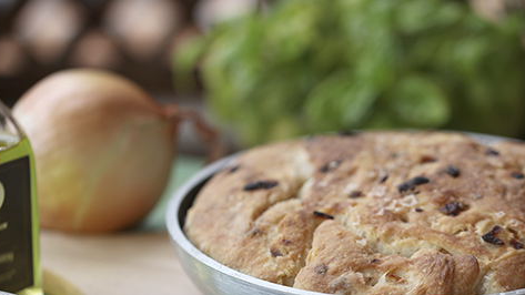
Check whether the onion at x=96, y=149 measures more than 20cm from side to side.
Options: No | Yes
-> No
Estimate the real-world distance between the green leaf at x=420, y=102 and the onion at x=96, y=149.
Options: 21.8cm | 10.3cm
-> 21.8cm
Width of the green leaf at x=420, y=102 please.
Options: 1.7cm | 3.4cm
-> 3.4cm
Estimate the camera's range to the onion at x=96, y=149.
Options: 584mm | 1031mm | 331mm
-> 584mm
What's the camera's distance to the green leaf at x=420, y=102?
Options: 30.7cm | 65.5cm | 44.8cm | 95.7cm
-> 65.5cm
